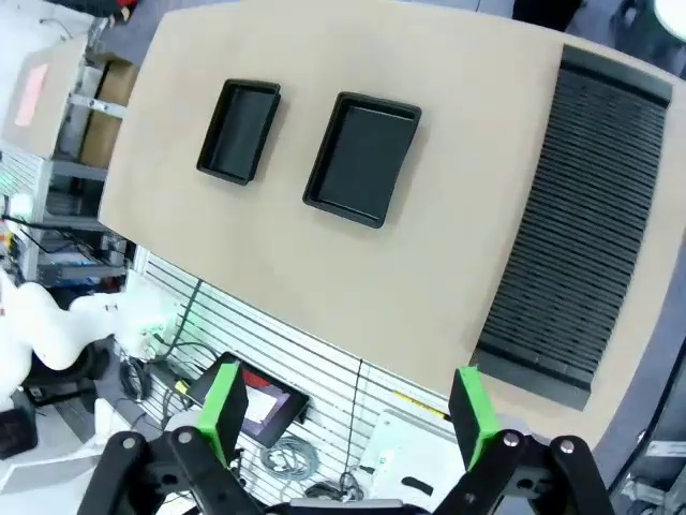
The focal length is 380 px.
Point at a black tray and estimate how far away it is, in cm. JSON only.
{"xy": [370, 131], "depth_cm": 58.0}
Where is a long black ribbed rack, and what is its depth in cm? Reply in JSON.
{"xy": [565, 279], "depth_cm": 45.3}
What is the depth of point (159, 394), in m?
1.003
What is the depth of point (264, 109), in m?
0.659
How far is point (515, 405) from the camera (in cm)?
50.0
